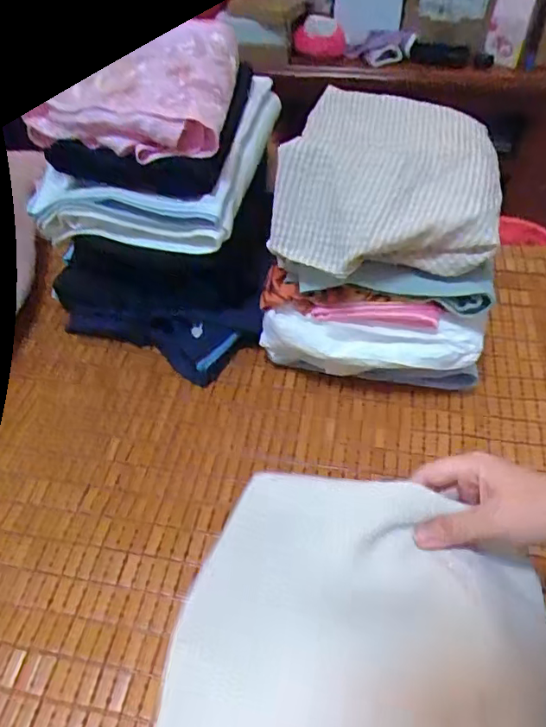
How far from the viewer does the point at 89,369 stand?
0.695m

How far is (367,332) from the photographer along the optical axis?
589 millimetres

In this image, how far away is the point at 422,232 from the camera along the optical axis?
1.657ft

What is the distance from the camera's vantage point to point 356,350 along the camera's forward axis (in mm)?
590

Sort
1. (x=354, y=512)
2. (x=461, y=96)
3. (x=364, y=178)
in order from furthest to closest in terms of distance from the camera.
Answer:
(x=461, y=96) > (x=364, y=178) > (x=354, y=512)

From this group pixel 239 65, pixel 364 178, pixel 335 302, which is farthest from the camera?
pixel 239 65

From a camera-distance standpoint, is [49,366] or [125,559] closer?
[125,559]

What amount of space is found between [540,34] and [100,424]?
4.650ft

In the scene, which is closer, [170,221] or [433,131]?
[170,221]

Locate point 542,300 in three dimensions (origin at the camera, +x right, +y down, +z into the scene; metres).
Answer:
(0.367, -0.087, 0.754)

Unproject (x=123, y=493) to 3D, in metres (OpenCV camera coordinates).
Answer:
(-0.155, 0.135, 0.575)

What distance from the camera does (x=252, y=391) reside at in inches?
25.98

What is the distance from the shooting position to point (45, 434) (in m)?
0.628

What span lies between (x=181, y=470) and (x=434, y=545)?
30.0 centimetres

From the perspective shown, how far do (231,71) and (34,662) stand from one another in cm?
63.9

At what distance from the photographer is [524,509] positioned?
1.182 ft

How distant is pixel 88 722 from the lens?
1.459 ft

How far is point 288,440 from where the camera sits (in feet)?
1.997

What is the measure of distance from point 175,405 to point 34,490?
0.572 feet

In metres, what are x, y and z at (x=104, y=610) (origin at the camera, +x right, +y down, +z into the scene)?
(-0.152, 0.222, 0.498)

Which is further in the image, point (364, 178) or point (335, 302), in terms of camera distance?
point (335, 302)

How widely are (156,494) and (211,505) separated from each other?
0.061 meters

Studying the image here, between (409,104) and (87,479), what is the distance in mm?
557
